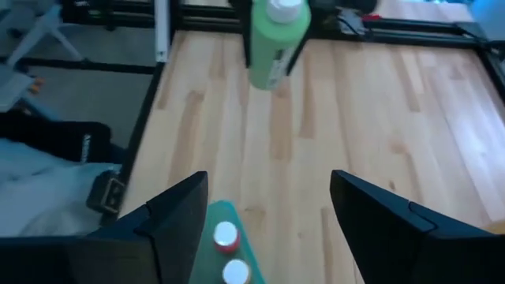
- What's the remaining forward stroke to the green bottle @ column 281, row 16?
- approximately 12.4 centimetres
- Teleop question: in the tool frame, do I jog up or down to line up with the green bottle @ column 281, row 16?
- up
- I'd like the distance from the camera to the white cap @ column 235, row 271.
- approximately 27.6 centimetres
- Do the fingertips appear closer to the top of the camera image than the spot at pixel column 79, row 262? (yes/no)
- yes
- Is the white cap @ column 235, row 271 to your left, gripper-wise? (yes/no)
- yes
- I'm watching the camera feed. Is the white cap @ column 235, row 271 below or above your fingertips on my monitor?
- below
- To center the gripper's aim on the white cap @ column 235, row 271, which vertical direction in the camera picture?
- down
